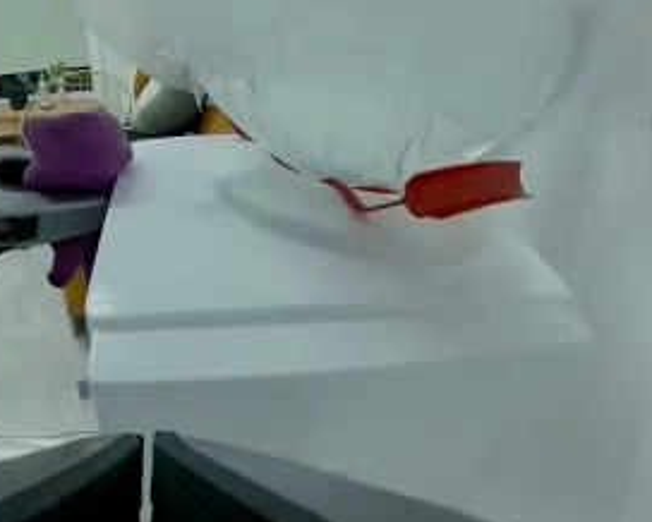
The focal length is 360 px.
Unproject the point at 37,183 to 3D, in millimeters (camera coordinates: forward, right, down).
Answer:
(183, -183, -55)

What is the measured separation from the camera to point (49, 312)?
3.422 feet

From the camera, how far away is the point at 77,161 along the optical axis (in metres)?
0.197

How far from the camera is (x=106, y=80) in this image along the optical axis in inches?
87.21

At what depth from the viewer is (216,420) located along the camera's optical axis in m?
0.139

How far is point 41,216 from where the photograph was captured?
177 millimetres

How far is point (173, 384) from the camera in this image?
12.3 cm

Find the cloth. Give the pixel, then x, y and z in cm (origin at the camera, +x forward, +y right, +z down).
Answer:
(73, 154), at (19.4, -16.0, -7.5)

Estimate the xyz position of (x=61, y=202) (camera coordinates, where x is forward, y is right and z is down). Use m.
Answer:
(0.190, -0.167, -0.041)

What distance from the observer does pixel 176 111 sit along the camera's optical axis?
4.616 feet

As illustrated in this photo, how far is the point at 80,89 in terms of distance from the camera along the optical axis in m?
2.239
